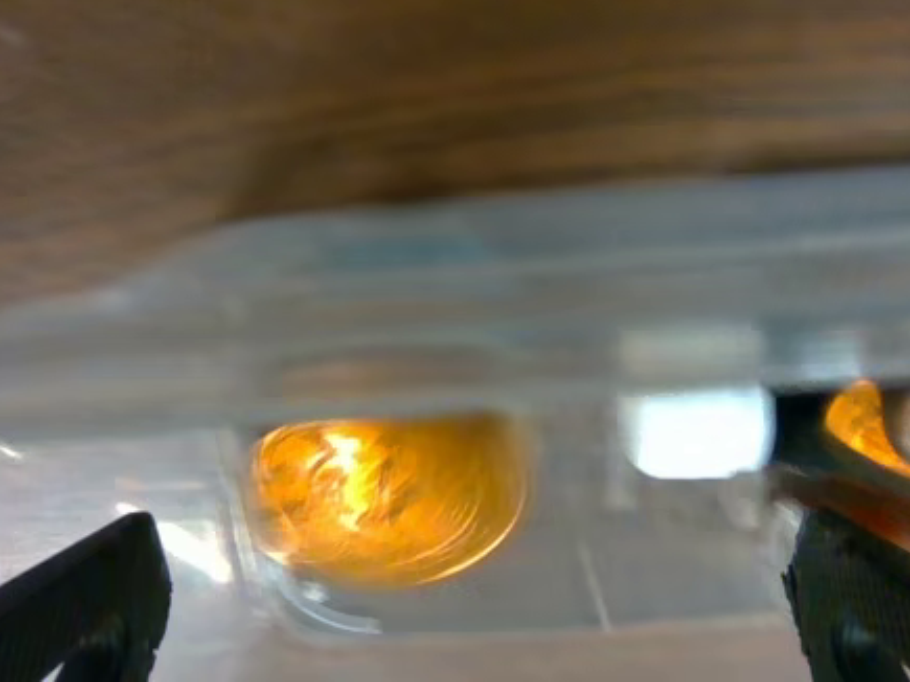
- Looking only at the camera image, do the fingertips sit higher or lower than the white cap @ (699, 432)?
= lower
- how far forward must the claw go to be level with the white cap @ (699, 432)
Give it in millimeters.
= 29
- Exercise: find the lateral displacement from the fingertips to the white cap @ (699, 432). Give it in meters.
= right by 0.039
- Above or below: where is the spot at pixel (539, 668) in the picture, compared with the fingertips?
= below
